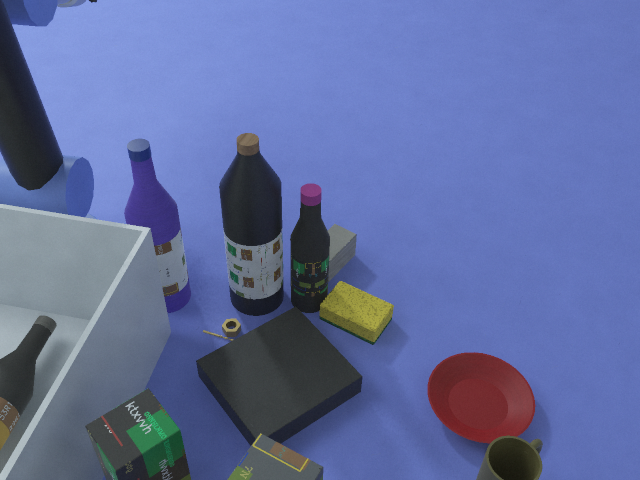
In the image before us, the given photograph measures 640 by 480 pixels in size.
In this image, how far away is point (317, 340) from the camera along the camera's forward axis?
1.02 m

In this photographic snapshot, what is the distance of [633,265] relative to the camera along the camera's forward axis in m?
1.20

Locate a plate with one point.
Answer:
(480,397)

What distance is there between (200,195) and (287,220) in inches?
7.15

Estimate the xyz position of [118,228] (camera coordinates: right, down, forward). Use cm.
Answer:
(-27.1, -1.5, 92.5)

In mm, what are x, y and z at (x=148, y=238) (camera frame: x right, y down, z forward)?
(-230, -2, 922)

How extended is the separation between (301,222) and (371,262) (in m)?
0.23

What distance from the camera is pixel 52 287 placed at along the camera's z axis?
1.04 metres

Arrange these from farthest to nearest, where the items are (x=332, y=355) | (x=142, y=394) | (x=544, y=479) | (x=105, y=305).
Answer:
(x=332, y=355)
(x=544, y=479)
(x=105, y=305)
(x=142, y=394)

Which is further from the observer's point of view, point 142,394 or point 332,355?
point 332,355

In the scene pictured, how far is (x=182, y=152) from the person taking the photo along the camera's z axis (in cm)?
141.4

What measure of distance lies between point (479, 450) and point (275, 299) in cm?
38.0

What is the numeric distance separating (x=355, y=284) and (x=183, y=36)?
3.138ft

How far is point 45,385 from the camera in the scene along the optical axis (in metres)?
0.99

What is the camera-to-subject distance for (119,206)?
4.223 feet

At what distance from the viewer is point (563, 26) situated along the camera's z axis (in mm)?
1865

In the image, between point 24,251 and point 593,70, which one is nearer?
point 24,251

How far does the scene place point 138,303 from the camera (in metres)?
0.92
